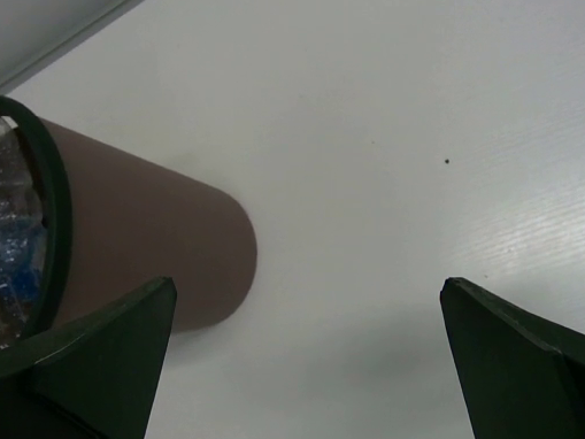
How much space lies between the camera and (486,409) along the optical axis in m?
0.110

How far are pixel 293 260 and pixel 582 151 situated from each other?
271 millimetres

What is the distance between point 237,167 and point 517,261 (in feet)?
0.969

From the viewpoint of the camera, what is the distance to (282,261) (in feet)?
1.509

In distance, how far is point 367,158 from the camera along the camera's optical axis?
0.433 metres

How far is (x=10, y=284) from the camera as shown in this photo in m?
0.302

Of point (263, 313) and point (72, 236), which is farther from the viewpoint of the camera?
point (263, 313)

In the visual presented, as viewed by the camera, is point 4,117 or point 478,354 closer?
point 478,354

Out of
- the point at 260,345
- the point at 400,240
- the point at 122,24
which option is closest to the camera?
the point at 400,240

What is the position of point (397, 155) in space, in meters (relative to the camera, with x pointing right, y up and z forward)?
(0.098, 0.060, 0.419)

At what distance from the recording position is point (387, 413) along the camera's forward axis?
1.295 ft

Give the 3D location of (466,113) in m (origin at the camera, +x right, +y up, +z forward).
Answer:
(0.155, 0.095, 0.396)

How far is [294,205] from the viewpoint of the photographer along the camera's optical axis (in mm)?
462

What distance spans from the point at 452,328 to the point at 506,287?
26.1 centimetres

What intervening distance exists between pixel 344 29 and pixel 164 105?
0.236 meters

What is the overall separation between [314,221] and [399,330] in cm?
13.2

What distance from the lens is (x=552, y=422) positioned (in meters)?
0.079

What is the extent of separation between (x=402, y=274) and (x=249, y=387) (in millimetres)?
196

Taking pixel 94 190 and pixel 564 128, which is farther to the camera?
pixel 564 128

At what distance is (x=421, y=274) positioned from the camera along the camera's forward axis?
1.301ft

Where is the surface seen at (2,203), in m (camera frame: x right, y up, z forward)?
(-0.189, 0.010, 0.302)

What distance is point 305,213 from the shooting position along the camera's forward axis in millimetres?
455

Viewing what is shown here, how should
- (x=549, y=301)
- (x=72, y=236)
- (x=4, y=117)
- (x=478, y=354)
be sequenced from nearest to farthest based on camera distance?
(x=478, y=354), (x=72, y=236), (x=4, y=117), (x=549, y=301)
